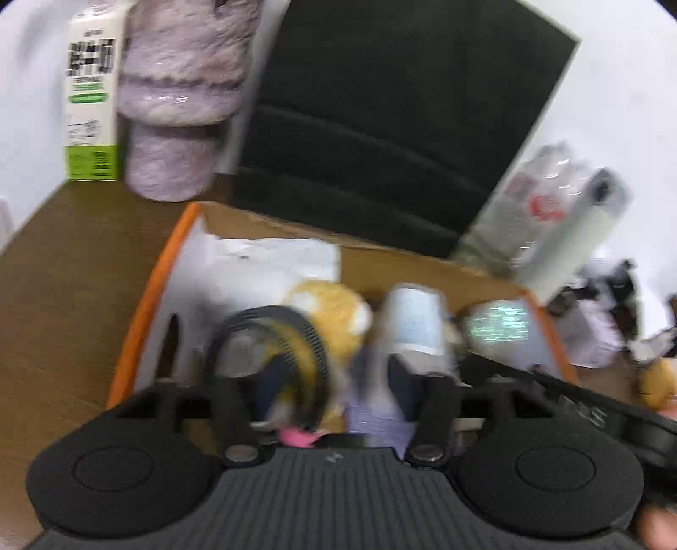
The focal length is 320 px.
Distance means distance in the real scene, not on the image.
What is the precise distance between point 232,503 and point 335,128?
272 millimetres

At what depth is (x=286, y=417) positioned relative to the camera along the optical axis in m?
0.150

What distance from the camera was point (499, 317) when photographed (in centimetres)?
26.3

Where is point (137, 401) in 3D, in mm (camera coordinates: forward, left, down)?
(78, 60, 36)

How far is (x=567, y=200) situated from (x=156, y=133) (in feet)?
1.594

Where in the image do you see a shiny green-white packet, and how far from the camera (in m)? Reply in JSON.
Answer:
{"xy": [499, 326], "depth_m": 0.262}

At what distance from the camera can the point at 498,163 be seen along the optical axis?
26.6 cm

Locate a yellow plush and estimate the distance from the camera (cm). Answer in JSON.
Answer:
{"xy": [334, 313], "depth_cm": 18.9}

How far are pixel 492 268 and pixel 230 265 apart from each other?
1.041 feet

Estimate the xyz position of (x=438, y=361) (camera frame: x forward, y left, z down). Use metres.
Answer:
(0.185, -0.063, 0.048)

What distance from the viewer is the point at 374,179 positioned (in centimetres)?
28.9

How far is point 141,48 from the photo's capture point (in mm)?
171

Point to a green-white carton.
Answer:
(89, 93)

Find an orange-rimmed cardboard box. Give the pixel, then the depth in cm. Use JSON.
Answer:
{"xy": [144, 305], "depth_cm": 13.7}

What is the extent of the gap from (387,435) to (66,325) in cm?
24.5

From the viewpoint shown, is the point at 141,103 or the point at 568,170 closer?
the point at 141,103

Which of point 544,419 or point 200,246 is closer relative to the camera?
point 544,419

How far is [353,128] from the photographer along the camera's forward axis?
0.254m

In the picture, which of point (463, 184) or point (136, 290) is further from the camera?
point (463, 184)

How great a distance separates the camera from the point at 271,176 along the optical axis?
0.920ft

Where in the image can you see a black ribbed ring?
(292, 364)

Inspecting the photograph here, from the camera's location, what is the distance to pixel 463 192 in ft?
0.963

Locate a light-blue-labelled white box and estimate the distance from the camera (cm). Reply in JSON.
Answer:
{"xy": [415, 317], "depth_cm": 20.1}
